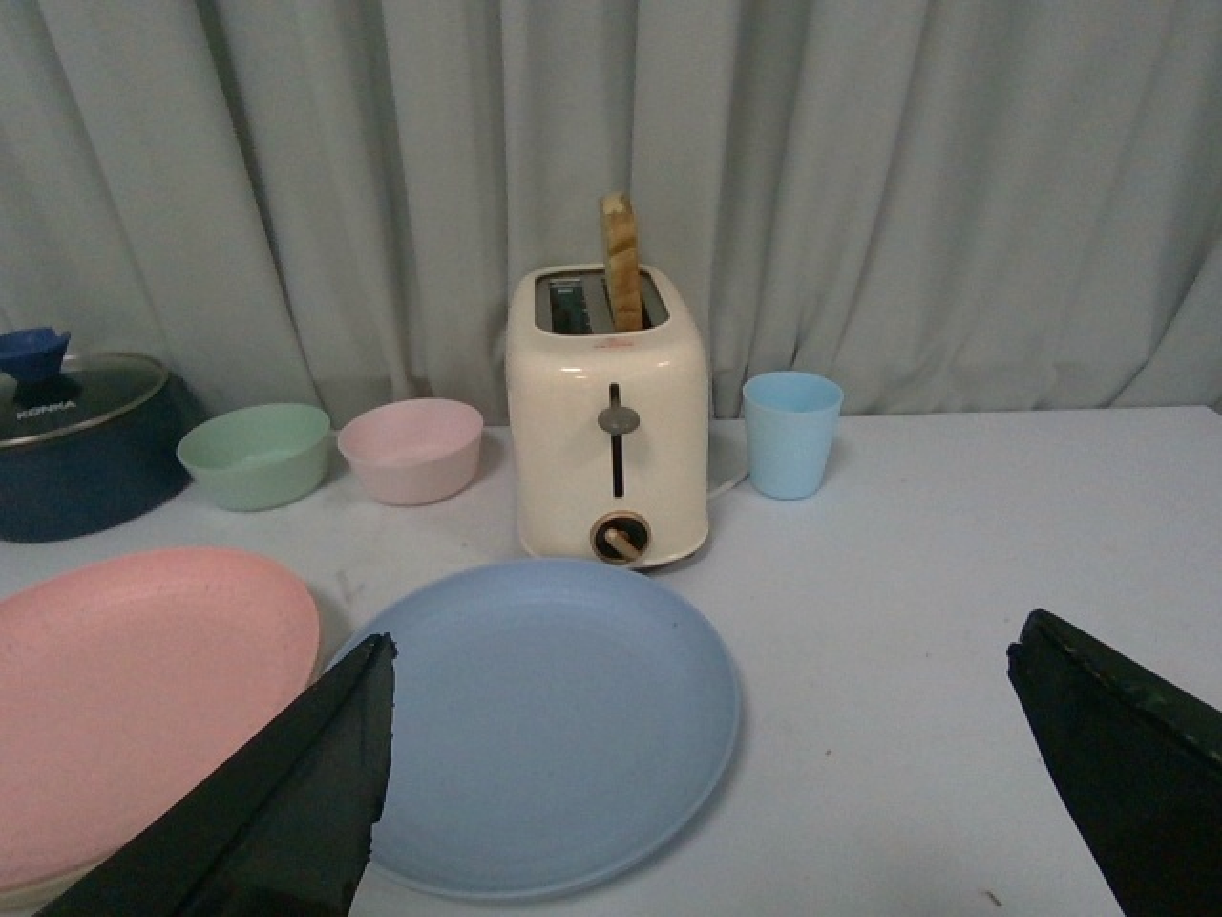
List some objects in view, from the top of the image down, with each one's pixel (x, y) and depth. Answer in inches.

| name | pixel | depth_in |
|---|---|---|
| gray curtain | [911, 205] | 23.9 |
| light blue cup | [791, 417] | 22.1 |
| cream toaster | [610, 428] | 17.1 |
| dark blue pot | [90, 447] | 22.2 |
| pink bowl | [415, 451] | 26.7 |
| green bowl | [260, 457] | 26.6 |
| pink plate | [125, 682] | 17.5 |
| blue plate | [556, 723] | 16.2 |

